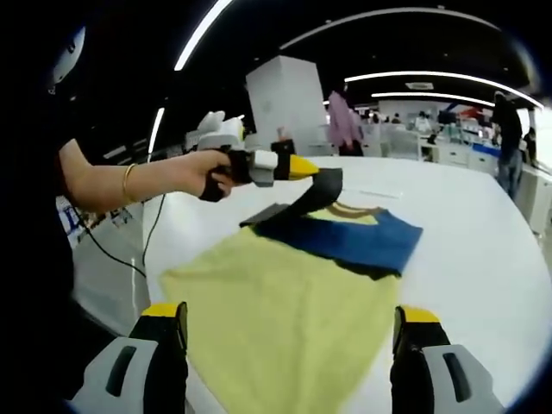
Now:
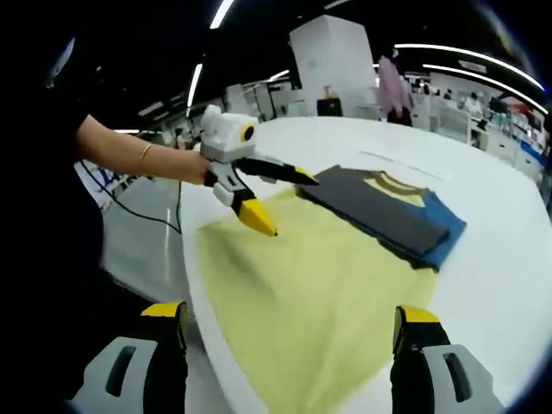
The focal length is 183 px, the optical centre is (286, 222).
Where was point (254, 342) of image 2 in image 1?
[226, 373]
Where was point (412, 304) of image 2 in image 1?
[380, 312]
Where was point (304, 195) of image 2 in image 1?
[259, 233]
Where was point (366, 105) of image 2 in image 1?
[319, 143]
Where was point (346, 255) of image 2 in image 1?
[305, 281]
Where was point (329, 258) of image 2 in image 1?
[289, 286]
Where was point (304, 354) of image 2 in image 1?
[278, 378]
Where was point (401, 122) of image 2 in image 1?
[352, 154]
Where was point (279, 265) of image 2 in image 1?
[242, 298]
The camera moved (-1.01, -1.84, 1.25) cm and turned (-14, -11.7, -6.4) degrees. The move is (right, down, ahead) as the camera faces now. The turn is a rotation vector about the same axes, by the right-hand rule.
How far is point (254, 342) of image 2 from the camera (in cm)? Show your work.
Same point in image 1: (226, 373)
Lens distortion: too large to triangulate
Depth by eye: about 16.6 cm
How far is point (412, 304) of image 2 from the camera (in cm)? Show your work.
Same point in image 1: (380, 312)
Lens distortion: too large to triangulate
Depth by eye: about 15.2 cm
